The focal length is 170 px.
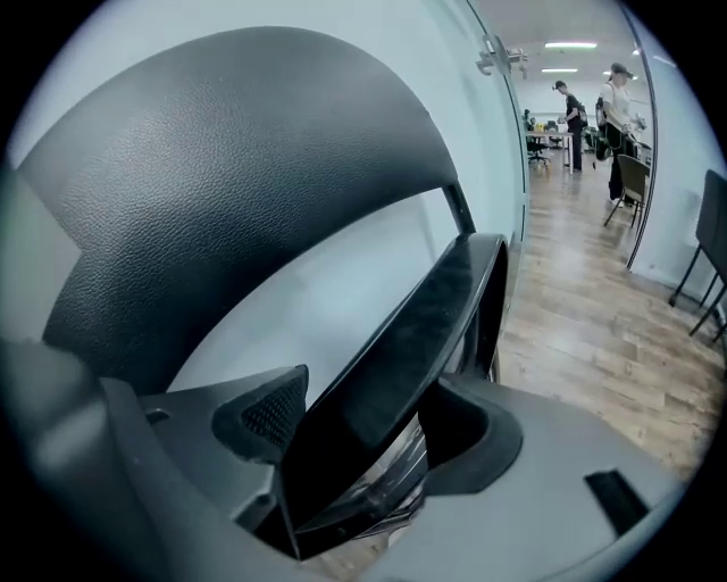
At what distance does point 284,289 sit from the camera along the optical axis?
0.141m

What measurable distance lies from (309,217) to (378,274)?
0.412 ft

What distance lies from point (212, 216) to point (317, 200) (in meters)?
0.059

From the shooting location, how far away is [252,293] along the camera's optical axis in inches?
4.91

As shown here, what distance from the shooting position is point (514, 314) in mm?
733

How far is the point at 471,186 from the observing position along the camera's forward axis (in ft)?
1.123

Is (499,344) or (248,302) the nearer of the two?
(248,302)

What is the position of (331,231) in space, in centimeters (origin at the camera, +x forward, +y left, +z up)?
(10.9, 2.2, 3.8)

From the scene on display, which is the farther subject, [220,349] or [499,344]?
[499,344]

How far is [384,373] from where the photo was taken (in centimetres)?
9.4

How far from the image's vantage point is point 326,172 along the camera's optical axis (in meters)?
0.094

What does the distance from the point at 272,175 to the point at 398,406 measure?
0.141 metres

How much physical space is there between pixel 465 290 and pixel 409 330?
50 millimetres

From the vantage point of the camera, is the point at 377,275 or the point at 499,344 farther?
the point at 499,344

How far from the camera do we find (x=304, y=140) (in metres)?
0.080

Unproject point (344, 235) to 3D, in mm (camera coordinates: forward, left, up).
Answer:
(167, 20, 52)

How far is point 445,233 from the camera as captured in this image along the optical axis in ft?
0.963

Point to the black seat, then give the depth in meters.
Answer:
(398, 352), 0.099 meters
